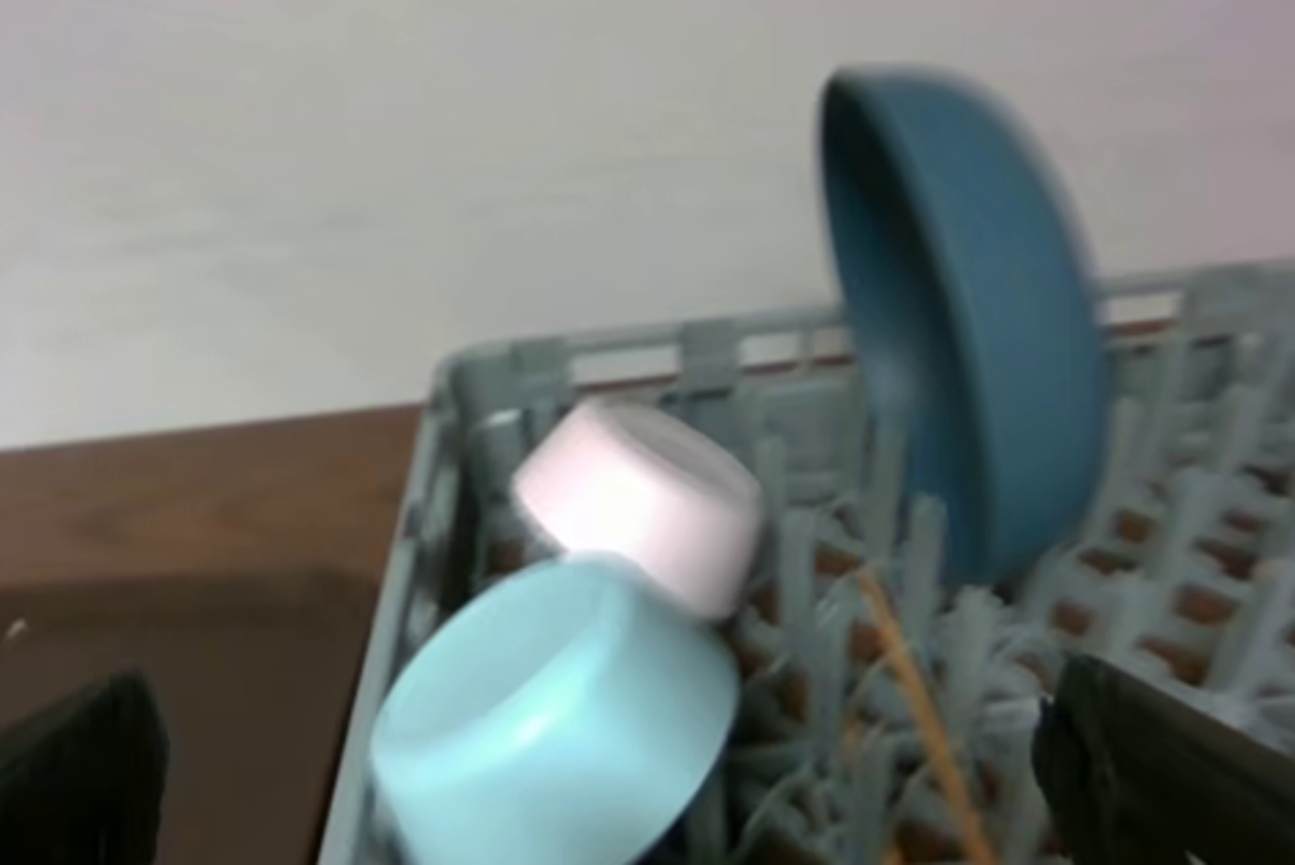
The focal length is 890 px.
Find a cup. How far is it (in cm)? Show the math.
Pixel: (629, 490)
Opposite edges: (540, 445), (752, 549)
Size in pixels = sqrt((752 - 540)^2 + (549 - 445)^2) = 236 px
Actual size: about 10.2 cm
Depth = focal length * actual size / size in pixels = 890 * 10.2 / 236 = 38.5 cm
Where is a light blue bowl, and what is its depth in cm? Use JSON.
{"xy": [555, 718], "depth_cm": 23.5}
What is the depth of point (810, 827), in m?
0.335
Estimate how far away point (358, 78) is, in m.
0.530
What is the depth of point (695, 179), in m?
0.571
